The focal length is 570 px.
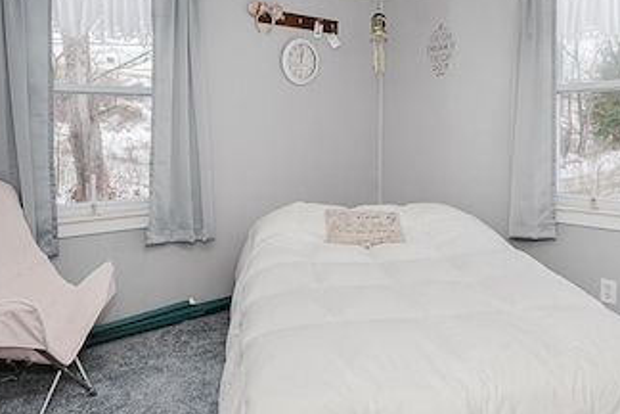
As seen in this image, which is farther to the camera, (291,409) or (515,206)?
(515,206)

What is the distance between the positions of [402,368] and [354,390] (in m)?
0.17

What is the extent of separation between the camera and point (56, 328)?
8.09ft

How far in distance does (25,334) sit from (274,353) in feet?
3.73

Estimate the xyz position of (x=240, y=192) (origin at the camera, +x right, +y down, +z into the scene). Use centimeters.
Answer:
(-48, -10, 402)

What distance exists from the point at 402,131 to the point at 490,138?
2.65 ft

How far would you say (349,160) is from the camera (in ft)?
14.9

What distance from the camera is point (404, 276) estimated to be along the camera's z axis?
8.42 feet

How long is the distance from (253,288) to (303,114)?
2091 mm

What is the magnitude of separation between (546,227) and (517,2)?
4.75 ft

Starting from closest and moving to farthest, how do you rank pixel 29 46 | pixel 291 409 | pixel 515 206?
pixel 291 409
pixel 29 46
pixel 515 206

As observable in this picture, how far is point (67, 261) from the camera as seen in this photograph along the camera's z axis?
11.1ft

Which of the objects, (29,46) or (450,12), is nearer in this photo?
(29,46)

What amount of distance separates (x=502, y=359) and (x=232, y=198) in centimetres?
260

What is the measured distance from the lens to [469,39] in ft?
13.0

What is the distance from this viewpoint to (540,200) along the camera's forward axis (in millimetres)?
3522

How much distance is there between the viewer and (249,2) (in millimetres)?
3946

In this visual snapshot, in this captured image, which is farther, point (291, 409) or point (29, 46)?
point (29, 46)

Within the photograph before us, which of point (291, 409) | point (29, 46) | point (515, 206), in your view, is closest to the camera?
point (291, 409)

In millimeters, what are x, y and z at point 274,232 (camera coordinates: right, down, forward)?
(-193, 149, 3250)

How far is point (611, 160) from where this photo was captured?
3354 mm

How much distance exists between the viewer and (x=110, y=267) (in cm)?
272

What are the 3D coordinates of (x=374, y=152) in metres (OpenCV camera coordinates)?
(0.54, -0.45, 4.67)
